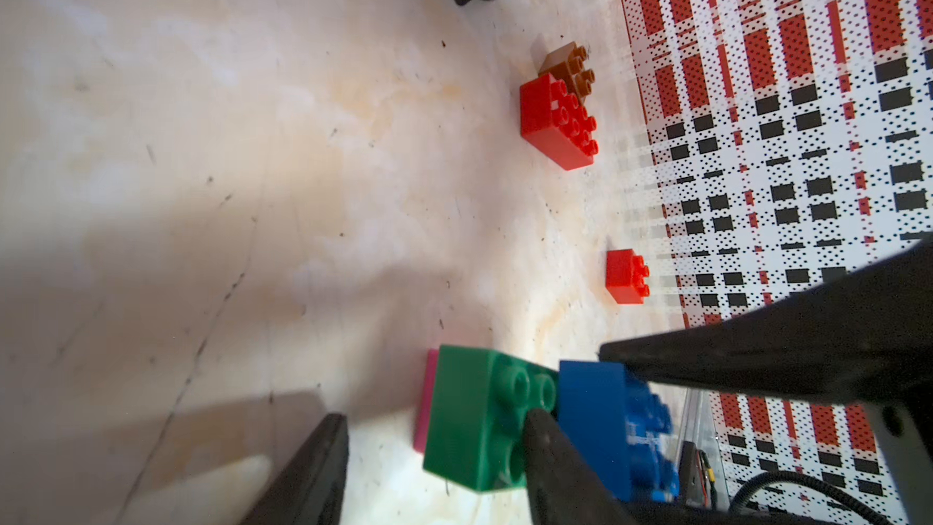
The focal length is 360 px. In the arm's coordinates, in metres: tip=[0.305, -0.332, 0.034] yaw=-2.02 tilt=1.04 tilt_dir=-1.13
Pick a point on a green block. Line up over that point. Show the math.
Green block: pixel (488, 386)
Going straight down, the gripper lands at: (375, 416)
Offset right in the picture ≈ 0.008 m
Offset up in the picture ≈ 0.011 m
Picture right, in the arm's axes = (cos(yaw), sin(yaw)) = (cos(-2.02), sin(-2.02)) = (-0.434, -0.901)
Picture up, in the arm's axes = (-sin(yaw), cos(yaw)) = (0.901, -0.434)
Move = offset right * picture right + offset up * picture up = 0.008 * (-0.434, -0.901) + 0.011 * (0.901, -0.434) = (0.006, -0.012) m
Target = tip + move = (0.305, -0.332) + (0.006, -0.012) = (0.311, -0.344) m
Distance to move = sqrt(0.006^2 + (-0.012)^2) = 0.013 m
Already lined up (within 0.02 m)? 0.013 < 0.02, so yes
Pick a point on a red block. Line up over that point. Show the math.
Red block: pixel (559, 127)
Going straight down, the gripper lands at: (375, 416)
Offset right in the picture ≈ 0.105 m
Offset up in the picture ≈ 0.128 m
Picture right, in the arm's axes = (cos(yaw), sin(yaw)) = (cos(-2.02), sin(-2.02)) = (-0.434, -0.901)
Picture up, in the arm's axes = (-sin(yaw), cos(yaw)) = (0.901, -0.434)
Move = offset right * picture right + offset up * picture up = 0.105 * (-0.434, -0.901) + 0.128 * (0.901, -0.434) = (0.070, -0.150) m
Target = tip + move = (0.305, -0.332) + (0.070, -0.150) = (0.375, -0.482) m
Distance to move = sqrt(0.070^2 + (-0.150)^2) = 0.166 m
Already lined up (within 0.02 m)? 0.166 >= 0.02, so no
